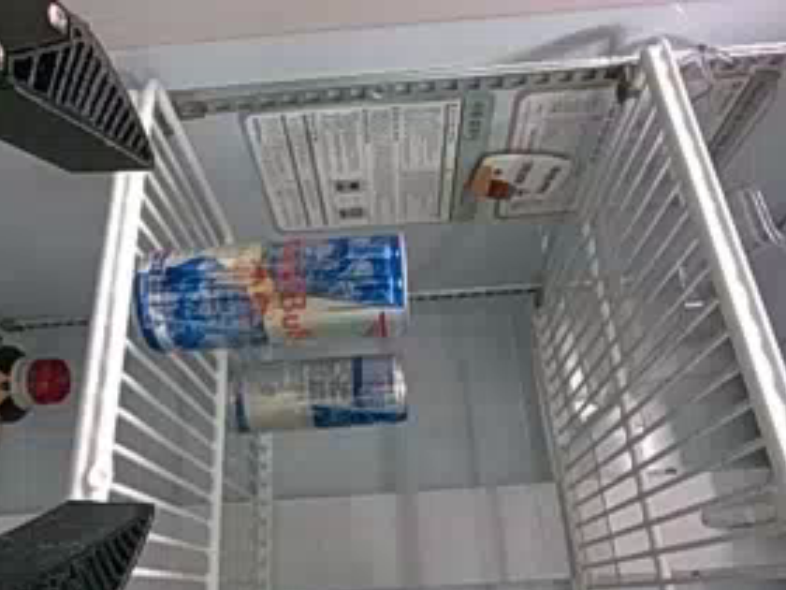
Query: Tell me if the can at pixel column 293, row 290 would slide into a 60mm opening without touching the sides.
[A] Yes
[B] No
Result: A
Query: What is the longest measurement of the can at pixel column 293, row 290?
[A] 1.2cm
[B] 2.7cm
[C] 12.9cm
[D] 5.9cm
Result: C
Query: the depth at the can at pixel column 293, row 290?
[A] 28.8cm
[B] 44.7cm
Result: A
